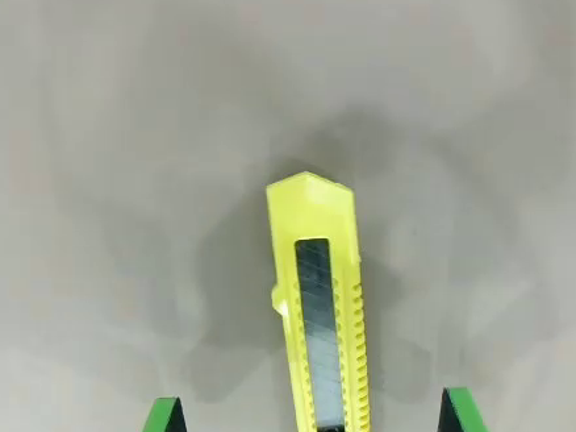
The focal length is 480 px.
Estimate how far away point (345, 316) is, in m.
0.139
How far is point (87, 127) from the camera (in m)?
0.124
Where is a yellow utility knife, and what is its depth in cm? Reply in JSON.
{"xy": [317, 295], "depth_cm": 13.6}
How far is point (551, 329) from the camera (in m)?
0.150
